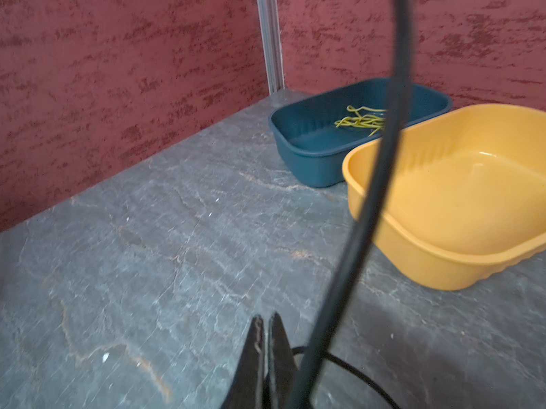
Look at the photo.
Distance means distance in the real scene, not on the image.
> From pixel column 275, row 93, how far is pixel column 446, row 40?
14.7 inches
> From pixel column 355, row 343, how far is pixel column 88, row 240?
14.8 inches
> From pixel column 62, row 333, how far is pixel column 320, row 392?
10.5 inches
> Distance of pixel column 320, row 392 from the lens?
7.1 inches
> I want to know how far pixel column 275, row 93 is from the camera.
24.8 inches
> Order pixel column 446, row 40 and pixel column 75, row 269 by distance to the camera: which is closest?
Pixel column 75, row 269
